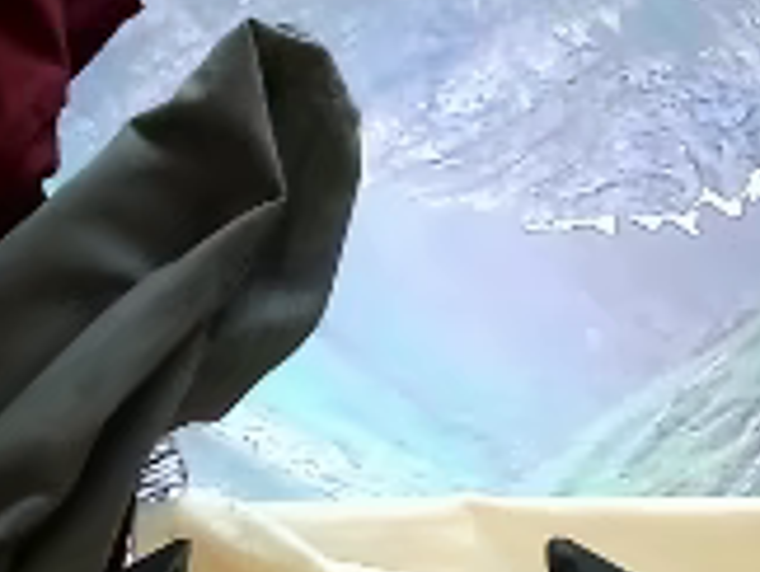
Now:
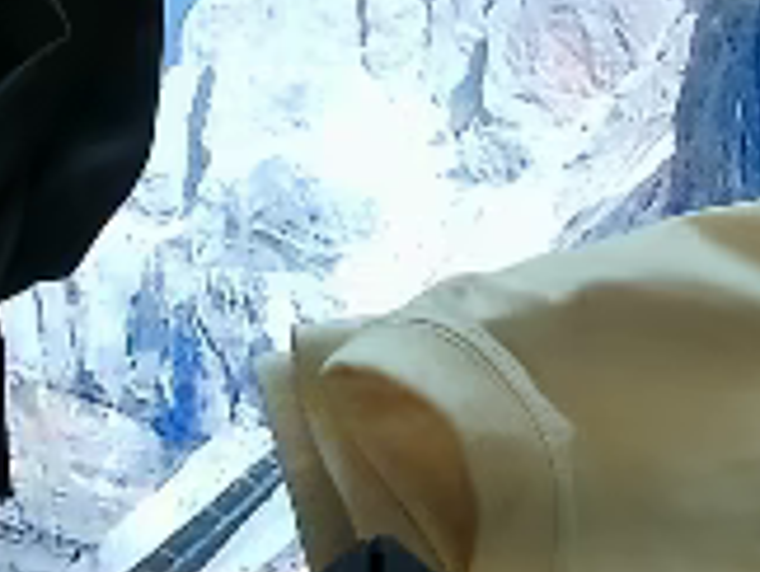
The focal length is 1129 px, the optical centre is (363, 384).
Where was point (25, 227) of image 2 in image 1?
[198, 372]
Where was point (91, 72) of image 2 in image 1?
[286, 234]
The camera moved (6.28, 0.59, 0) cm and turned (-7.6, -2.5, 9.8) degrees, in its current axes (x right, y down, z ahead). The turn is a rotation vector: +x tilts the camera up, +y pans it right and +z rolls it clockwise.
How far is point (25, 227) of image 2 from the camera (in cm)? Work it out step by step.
In image 1: (198, 372)
Lens distortion: small
Corrected for the turn = (198, 372) rotated by (7.6, 2.5, -9.8) degrees = (234, 247)
Shift in x = 234 - 25 = 209 px
Pixels from centre = 234 - 363 = -129 px
Depth = (focal length * move right - pixels from centre * move ahead) / shift = (1129 * 6.28 - (-129) * 0) / 209 = (7090.12 - 0) / 209 = 7090.12 / 209 = 33.9 cm
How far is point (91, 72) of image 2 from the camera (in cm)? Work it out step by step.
In image 1: (286, 234)
Lens distortion: small
Corrected for the turn = (286, 234) rotated by (7.6, 2.5, -9.8) degrees = (296, 91)
Shift in x = 296 - 91 = 205 px
Pixels from centre = 296 - 363 = -67 px
Depth = (focal length * move right - pixels from centre * move ahead) / shift = (1129 * 6.28 - (-67) * 0) / 205 = (7090.12 - 0) / 205 = 7090.12 / 205 = 34.6 cm
